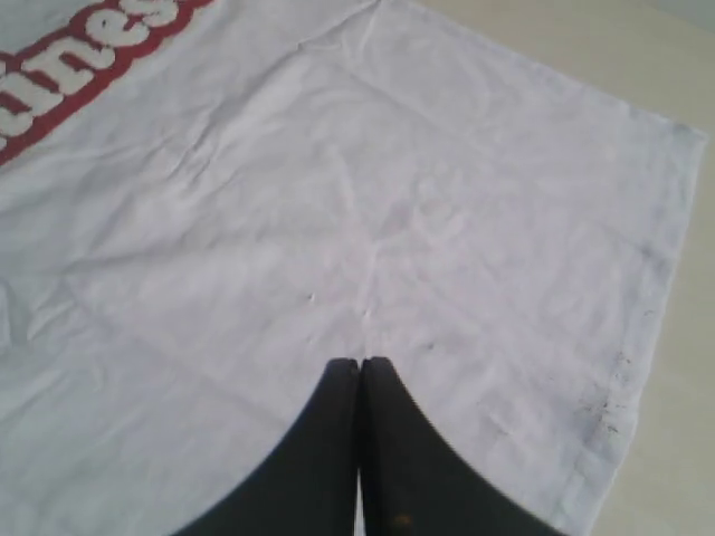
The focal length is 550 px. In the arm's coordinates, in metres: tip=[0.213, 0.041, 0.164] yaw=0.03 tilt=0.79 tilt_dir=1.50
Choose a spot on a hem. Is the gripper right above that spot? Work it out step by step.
Hem: pixel (659, 280)
Where the gripper would land: (314, 460)
Gap right in the picture ~ 0.223 m
Gap up in the picture ~ 0.115 m
Picture right, in the arm's axes = (cos(yaw), sin(yaw)) = (cos(0.03), sin(0.03)) = (1.000, 0.030)
Picture up, in the arm's axes = (-sin(yaw), cos(yaw)) = (-0.030, 1.000)
Move = gap right * picture right + gap up * picture up = 0.223 * (1.000, 0.030) + 0.115 * (-0.030, 1.000) = (0.220, 0.122) m
Goal = tip + move = (0.213, 0.041) + (0.220, 0.122) = (0.433, 0.163) m
Length of the move = sqrt(0.220**2 + 0.122**2) = 0.252 m
Lined up (within 0.02 m)? 0.252 >= 0.02, so no
